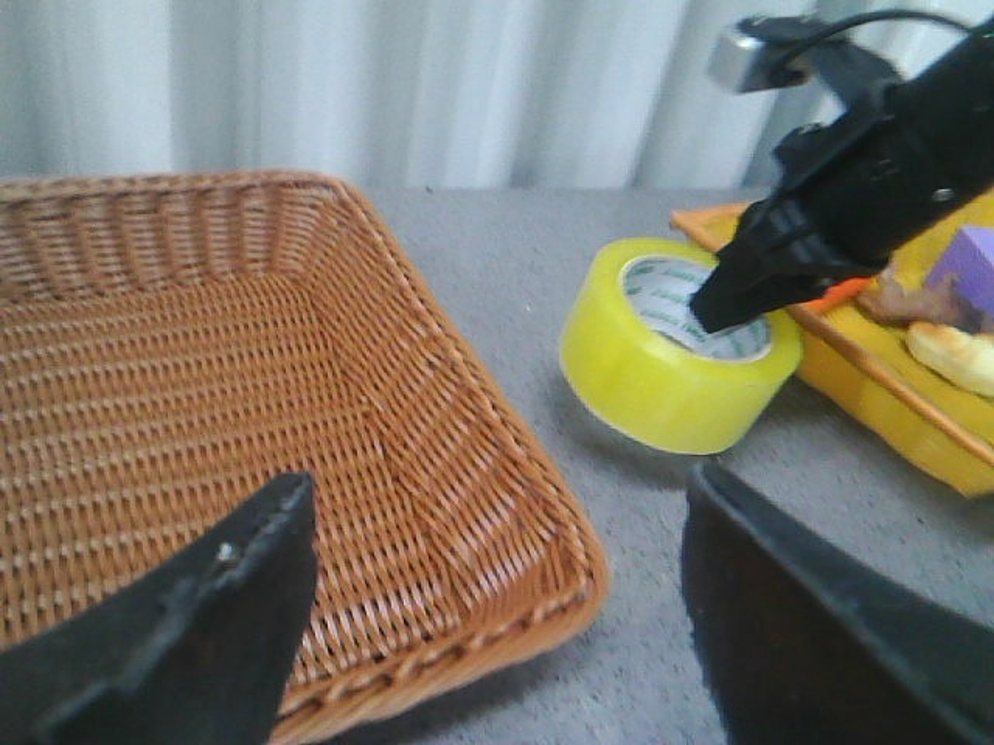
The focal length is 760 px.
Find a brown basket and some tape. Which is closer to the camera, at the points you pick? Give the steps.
Brown basket: pixel (212, 334), depth ≈ 40.9 cm
Tape: pixel (685, 388), depth ≈ 35.7 cm
Compare the depths: 35.7 < 40.9
Answer: tape
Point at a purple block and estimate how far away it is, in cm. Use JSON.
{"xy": [968, 256], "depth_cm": 59.8}
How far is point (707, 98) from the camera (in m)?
0.734
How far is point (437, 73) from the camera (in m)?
0.634
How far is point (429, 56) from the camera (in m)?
0.624
